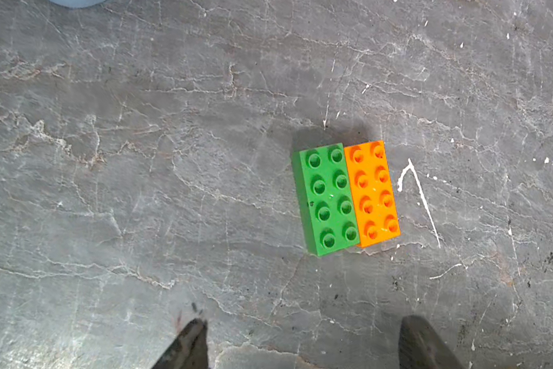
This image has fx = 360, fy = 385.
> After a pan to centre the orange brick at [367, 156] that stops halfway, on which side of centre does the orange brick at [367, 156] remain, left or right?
Right.
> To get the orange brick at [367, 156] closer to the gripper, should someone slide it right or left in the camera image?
Left.
